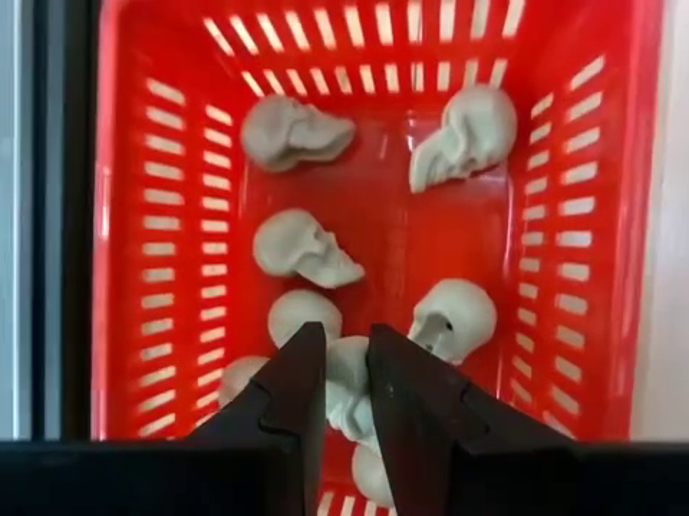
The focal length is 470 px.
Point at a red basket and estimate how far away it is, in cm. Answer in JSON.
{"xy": [533, 230], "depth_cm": 12.3}
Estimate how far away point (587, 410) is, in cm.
9.3
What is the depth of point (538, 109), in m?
0.119
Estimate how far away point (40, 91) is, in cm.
16.2
